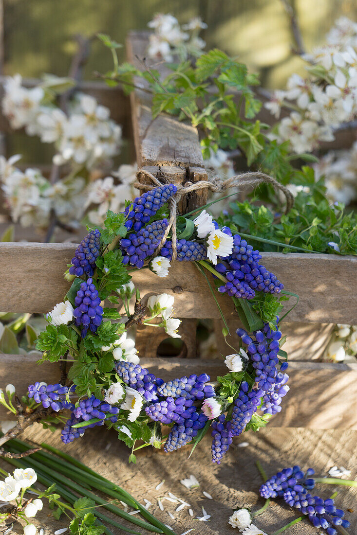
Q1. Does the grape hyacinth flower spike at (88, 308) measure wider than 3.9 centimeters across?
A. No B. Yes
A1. A

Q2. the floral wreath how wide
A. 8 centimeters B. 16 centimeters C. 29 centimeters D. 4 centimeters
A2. B

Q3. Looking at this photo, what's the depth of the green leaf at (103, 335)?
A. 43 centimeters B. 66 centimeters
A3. A

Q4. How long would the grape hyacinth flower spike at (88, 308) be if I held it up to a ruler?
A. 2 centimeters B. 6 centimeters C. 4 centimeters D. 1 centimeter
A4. C

